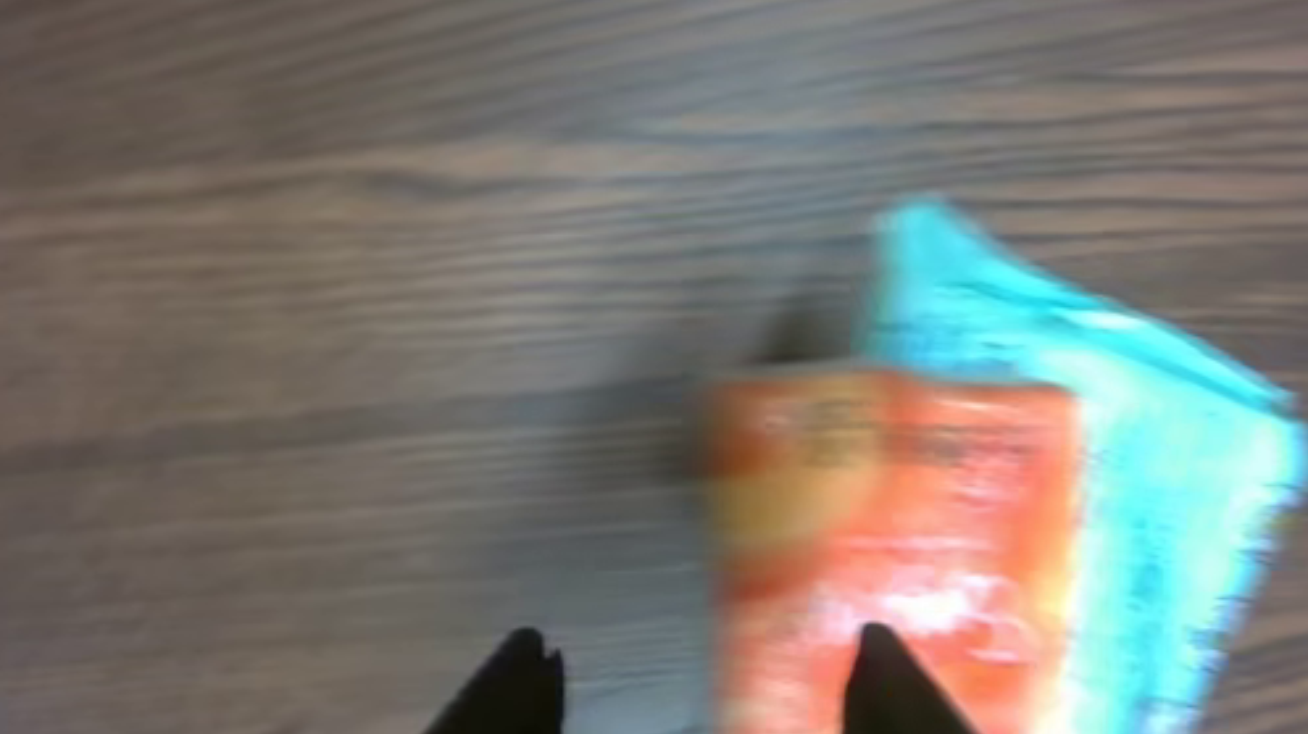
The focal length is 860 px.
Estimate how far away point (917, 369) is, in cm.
13.8
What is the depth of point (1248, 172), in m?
0.242
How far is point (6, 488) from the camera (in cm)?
24.8
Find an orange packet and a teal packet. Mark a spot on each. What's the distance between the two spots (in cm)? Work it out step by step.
Orange packet: at (896, 477), depth: about 12.8 cm
Teal packet: at (1198, 440), depth: about 13.0 cm
Offset in the image plane: about 4.7 cm
Depth offset = 13.0 - 12.8 = 0.2 cm
Distance = sqrt(offset in the image plane^2 + depth offset^2) = sqrt(4.7^2 + 0.2^2) = 4.7 cm
